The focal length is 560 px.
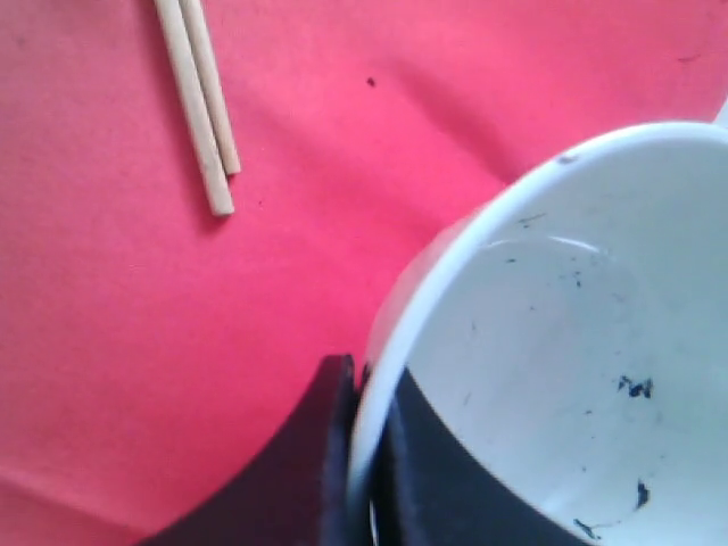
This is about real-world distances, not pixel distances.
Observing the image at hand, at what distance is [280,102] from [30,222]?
0.082m

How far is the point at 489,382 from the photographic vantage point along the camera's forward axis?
0.159 metres

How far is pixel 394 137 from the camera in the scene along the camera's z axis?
0.665 ft

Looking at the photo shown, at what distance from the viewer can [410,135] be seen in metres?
0.205

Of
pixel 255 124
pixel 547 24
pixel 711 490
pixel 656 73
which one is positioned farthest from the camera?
pixel 656 73

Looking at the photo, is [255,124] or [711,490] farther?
[255,124]

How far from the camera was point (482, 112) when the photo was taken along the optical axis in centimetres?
21.7

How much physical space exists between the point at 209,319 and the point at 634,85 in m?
0.203

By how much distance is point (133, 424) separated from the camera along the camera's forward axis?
6.96 inches

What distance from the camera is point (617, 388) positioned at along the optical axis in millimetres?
161

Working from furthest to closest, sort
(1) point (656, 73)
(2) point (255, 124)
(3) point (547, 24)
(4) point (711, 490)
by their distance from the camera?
(1) point (656, 73) > (3) point (547, 24) > (2) point (255, 124) > (4) point (711, 490)

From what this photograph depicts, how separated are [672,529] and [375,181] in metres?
0.135

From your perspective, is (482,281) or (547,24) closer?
(482,281)

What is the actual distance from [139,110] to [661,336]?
0.163 m

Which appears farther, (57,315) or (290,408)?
(290,408)

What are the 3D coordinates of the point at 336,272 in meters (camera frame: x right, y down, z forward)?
(-0.009, 0.009, 0.199)

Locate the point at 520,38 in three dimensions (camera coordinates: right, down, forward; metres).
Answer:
(0.062, -0.082, 0.220)

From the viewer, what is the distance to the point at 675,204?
130 mm

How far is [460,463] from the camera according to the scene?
0.253 feet

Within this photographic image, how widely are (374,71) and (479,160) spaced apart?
0.055m

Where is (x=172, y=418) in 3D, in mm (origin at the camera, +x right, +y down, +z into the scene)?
(-61, 55, 182)

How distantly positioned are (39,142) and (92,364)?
66 mm

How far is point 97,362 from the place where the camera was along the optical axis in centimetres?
17.0
